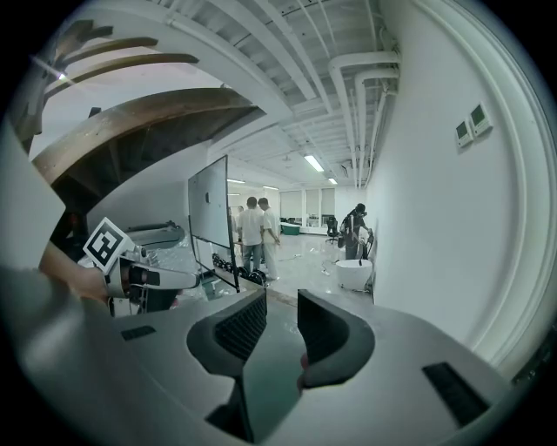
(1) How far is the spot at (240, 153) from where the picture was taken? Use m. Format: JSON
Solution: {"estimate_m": 2.89}
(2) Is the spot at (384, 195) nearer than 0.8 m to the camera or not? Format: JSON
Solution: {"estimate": false}
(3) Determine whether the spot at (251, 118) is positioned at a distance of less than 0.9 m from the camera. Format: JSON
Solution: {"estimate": false}
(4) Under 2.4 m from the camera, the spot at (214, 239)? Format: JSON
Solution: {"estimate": true}
